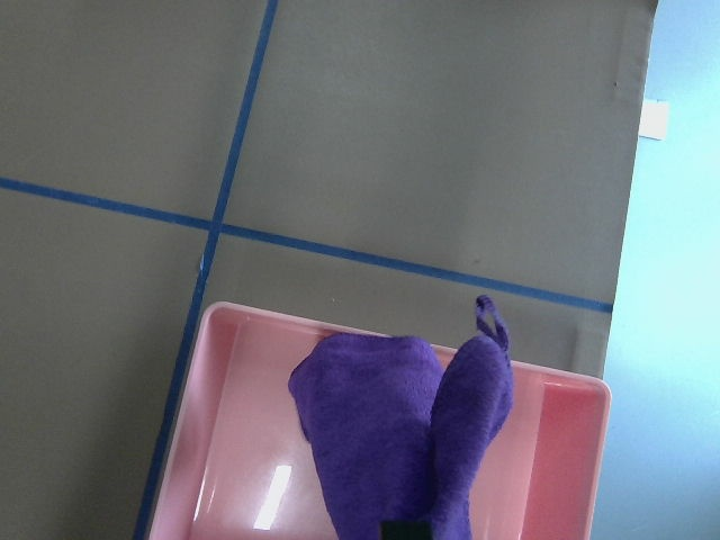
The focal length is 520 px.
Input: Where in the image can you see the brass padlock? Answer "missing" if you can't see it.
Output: missing
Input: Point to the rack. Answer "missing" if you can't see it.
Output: missing
